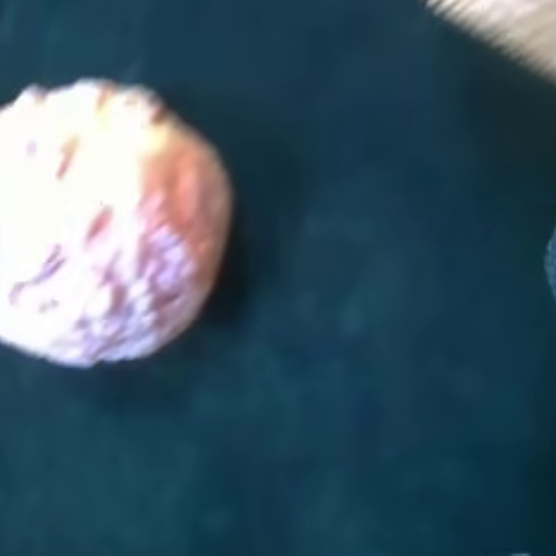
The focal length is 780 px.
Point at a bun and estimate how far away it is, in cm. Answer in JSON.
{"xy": [99, 215], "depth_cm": 17.7}
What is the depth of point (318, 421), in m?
0.221
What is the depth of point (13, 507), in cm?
24.3
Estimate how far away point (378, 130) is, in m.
0.217
